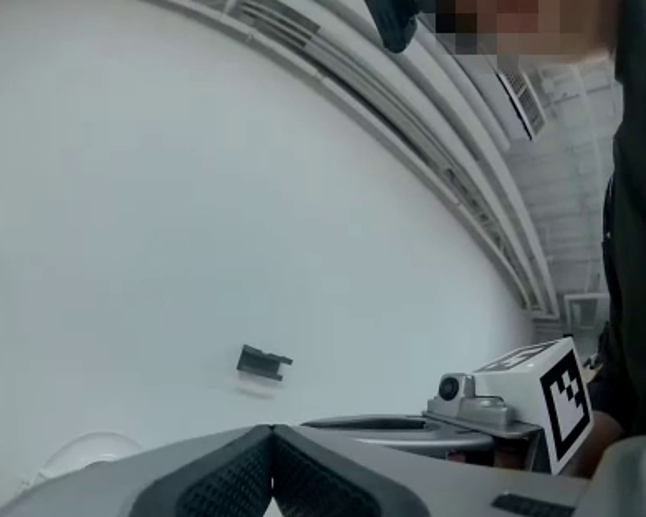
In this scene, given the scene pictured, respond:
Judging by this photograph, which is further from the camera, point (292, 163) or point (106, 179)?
point (292, 163)

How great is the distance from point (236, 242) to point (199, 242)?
0.450ft

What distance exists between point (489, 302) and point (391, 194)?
1.69 m

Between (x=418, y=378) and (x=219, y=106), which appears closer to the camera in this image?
(x=219, y=106)

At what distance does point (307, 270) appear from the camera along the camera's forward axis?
1.07 meters

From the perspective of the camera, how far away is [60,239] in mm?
527

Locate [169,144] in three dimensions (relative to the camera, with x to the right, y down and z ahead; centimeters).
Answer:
(-54.5, -44.9, 80.7)

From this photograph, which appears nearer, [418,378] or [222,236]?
[222,236]

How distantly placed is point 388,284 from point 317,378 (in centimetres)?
65.3

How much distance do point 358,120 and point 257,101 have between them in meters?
0.65

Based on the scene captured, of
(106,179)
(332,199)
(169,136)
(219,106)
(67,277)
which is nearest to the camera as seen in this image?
(67,277)

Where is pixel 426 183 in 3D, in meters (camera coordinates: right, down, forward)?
(0.759, -0.557, 1.841)

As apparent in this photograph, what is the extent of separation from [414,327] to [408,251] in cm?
46.0

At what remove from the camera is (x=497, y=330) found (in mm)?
2482

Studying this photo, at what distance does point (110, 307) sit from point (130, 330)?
0.325 ft

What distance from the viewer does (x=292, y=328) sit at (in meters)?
0.97

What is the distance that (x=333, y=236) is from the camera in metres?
1.20

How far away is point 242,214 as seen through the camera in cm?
93.6

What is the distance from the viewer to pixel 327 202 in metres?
1.21

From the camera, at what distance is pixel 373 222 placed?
4.583 feet

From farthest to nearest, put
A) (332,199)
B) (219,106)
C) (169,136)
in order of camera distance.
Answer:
(332,199)
(219,106)
(169,136)

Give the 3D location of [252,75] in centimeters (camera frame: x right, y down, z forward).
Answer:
(-30.3, -92.4, 111.0)

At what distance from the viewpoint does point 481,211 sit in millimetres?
2178
